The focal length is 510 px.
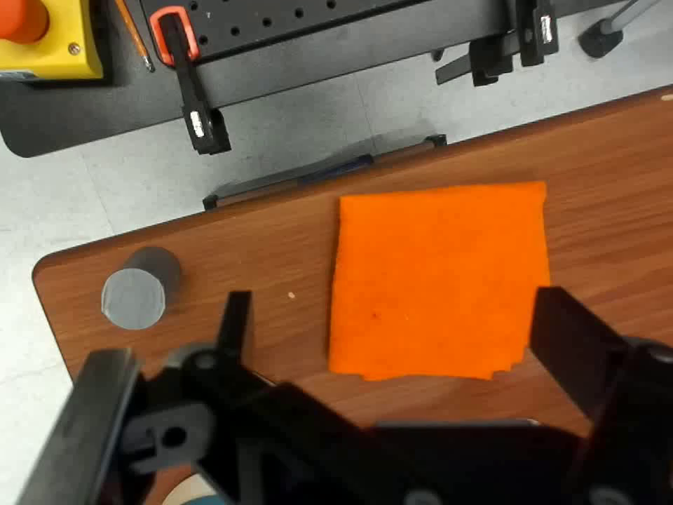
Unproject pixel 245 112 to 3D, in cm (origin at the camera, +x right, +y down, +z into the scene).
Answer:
(-19.2, -29.5, 107.5)

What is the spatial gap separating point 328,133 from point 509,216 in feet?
2.455

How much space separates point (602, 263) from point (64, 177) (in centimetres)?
102.1

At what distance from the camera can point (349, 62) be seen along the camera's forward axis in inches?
17.13

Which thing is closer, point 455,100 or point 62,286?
point 62,286

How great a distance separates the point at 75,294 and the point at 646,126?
459 mm

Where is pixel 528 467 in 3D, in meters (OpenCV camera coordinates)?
(0.032, 0.036, 0.088)

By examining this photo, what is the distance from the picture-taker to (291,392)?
0.314 ft

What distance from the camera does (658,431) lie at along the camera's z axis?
8.9 centimetres

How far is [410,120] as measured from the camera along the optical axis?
3.686 ft

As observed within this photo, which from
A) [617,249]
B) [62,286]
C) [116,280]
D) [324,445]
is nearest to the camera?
[324,445]

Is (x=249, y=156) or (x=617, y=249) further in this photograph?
(x=249, y=156)

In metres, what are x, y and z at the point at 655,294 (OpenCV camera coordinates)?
(0.265, 0.035, 0.447)

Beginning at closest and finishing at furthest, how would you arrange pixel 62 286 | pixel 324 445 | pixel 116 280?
1. pixel 324 445
2. pixel 116 280
3. pixel 62 286

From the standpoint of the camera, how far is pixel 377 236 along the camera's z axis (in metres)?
0.397

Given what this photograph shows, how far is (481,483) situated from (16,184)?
120.8cm

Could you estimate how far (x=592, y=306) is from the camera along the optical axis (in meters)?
0.444

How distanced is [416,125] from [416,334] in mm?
795

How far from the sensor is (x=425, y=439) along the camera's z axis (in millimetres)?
93

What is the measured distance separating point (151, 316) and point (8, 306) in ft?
3.189

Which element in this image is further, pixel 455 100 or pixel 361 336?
pixel 455 100

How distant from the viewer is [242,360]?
12.2 cm

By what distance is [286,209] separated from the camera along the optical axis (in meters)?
0.394
